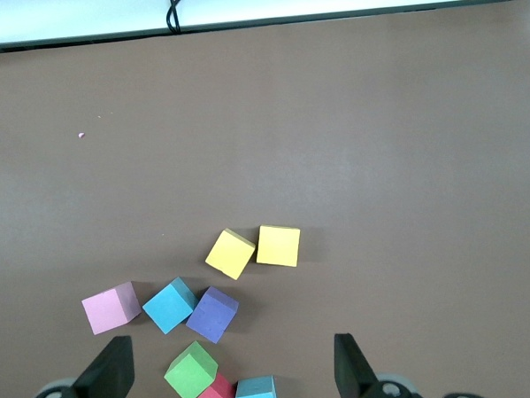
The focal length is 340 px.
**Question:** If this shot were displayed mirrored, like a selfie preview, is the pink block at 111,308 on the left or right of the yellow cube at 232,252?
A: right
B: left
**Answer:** A

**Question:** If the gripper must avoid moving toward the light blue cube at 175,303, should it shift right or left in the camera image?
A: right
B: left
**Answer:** A

